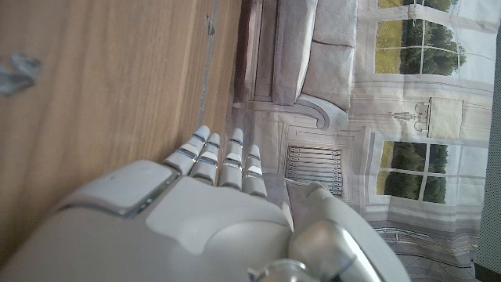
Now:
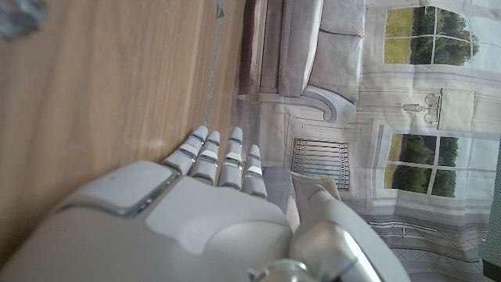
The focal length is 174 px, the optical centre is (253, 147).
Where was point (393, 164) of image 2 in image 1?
[385, 171]
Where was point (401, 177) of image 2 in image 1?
[393, 183]
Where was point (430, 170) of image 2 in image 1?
[421, 176]
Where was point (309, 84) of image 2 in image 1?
[302, 93]
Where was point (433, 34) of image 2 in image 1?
[421, 46]
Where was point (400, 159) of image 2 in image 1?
[392, 166]
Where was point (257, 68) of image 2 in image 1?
[251, 77]
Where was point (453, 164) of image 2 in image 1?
[443, 171]
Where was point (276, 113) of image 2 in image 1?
[270, 120]
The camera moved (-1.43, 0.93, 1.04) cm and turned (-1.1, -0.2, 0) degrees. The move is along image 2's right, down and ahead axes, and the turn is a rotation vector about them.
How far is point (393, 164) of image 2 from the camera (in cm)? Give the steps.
Same point in image 1: (385, 171)
Lens distortion: small
With the camera's turn undone = (385, 171) rotated by (1.1, 0.2, 0) degrees = (386, 168)
Shift in x = 386 - 393 = -7 px, too small to triangulate
Estimated depth ≈ 54.1 cm
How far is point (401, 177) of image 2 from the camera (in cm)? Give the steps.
Same point in image 1: (393, 183)
Lens distortion: small
With the camera's turn undone = (393, 183) rotated by (1.1, 0.2, 0) degrees = (393, 180)
Shift in x = 393 - 401 = -8 px, too small to triangulate
Estimated depth ≈ 54.2 cm
